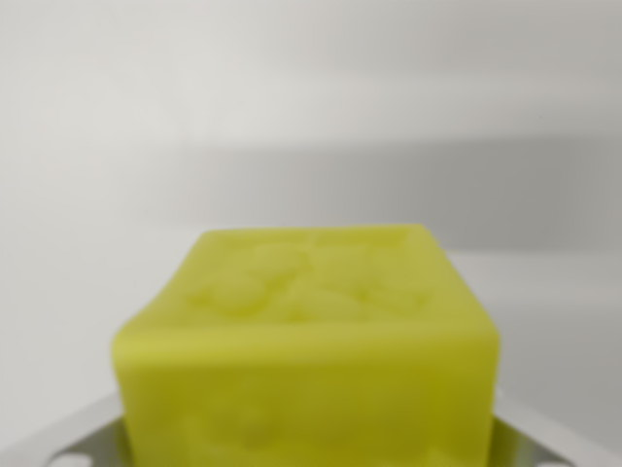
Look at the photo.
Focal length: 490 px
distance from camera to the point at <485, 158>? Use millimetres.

Its depth is about 241 millimetres.

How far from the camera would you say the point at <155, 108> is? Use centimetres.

The depth is 23.6 centimetres.

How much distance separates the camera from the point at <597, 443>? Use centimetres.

The point at <597, 443> sits about 28.8 centimetres away.

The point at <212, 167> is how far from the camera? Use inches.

9.6 inches, roughly.

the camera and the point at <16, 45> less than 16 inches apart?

yep

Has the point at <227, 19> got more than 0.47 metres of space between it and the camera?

nope

